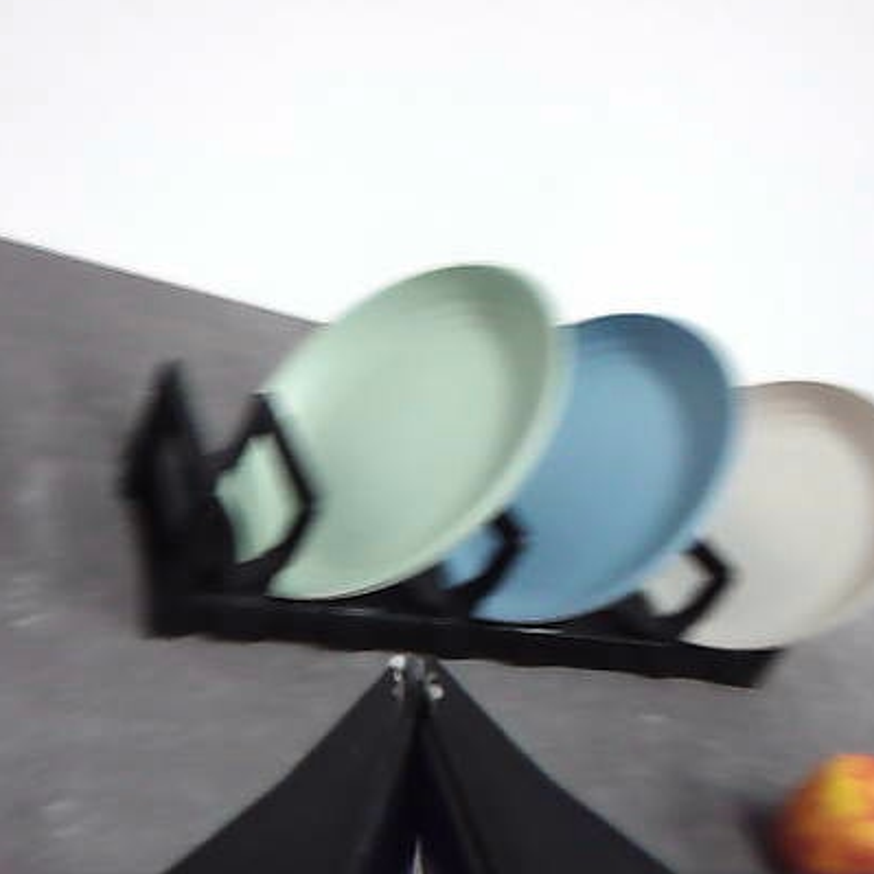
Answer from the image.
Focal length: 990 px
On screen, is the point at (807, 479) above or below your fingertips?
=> above
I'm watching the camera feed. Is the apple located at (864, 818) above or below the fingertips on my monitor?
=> below
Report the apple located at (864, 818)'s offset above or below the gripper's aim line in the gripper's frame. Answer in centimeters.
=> down: 22.8
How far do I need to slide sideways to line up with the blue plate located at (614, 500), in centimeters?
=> right: 10.9
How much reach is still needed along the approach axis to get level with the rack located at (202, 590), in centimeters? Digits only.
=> 28.7
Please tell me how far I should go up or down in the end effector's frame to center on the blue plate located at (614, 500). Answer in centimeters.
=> down: 12.2
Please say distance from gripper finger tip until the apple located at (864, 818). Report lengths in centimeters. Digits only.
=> 40.4
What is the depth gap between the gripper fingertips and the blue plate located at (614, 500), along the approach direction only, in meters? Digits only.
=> 0.391
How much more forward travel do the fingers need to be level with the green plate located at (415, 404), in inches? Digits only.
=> 15.7
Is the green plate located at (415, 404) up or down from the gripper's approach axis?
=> down
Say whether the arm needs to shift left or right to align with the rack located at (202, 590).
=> left
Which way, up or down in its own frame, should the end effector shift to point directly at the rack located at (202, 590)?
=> down
